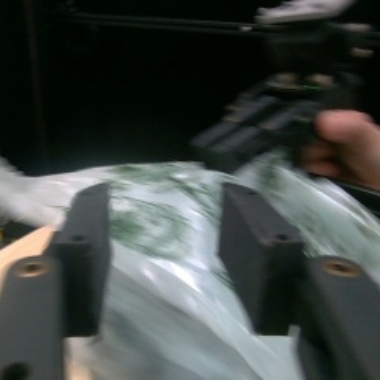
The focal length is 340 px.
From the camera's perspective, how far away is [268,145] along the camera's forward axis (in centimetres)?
24.4

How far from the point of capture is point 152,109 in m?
1.44

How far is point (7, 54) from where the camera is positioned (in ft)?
4.25

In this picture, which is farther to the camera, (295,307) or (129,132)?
(129,132)

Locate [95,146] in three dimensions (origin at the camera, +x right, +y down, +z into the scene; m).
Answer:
(-0.452, -0.209, 1.599)

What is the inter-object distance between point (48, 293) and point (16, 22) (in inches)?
61.53

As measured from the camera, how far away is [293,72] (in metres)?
0.29

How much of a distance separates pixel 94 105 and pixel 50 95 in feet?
0.73

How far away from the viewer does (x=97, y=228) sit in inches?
3.07

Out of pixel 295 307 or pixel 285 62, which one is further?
pixel 285 62

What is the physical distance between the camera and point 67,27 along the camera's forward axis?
144.9cm

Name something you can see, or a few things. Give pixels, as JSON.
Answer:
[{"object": "blurred bag", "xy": [170, 262]}]

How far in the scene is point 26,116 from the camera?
146.4 cm

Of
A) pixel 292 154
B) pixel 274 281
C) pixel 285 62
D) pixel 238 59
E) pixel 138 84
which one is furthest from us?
pixel 138 84

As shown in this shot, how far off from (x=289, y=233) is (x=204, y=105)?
1310mm

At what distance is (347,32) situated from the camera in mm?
270

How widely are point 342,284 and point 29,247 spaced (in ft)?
1.95

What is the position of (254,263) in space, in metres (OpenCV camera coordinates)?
(0.015, 0.017, 0.084)
